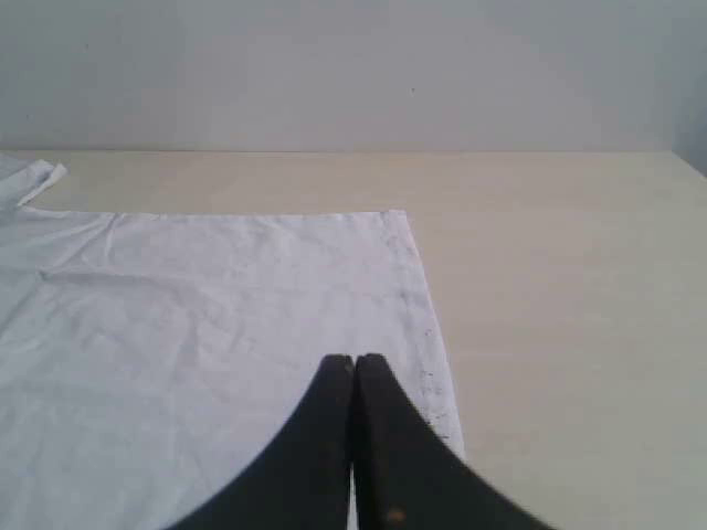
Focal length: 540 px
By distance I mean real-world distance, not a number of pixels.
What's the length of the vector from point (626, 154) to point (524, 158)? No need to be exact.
14 centimetres
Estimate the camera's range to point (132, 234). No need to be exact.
51 centimetres
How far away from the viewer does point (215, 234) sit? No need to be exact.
52 centimetres
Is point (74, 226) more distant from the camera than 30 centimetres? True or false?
True
